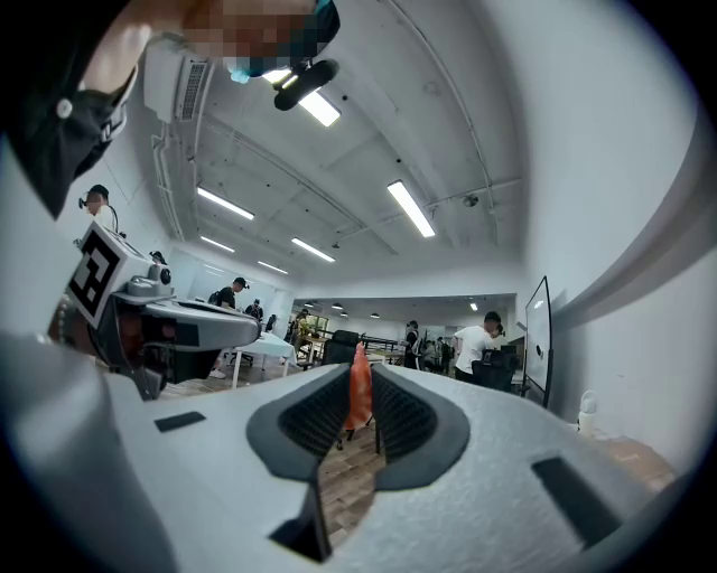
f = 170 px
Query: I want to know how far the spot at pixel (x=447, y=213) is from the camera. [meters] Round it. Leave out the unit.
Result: 2.42
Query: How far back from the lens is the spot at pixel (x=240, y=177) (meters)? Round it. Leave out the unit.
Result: 2.81
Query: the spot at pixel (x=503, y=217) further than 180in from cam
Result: No
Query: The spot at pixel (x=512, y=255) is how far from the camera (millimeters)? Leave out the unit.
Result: 2486
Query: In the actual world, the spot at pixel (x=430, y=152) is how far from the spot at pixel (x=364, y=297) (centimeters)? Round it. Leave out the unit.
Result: 393
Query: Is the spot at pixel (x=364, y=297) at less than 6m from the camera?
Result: Yes
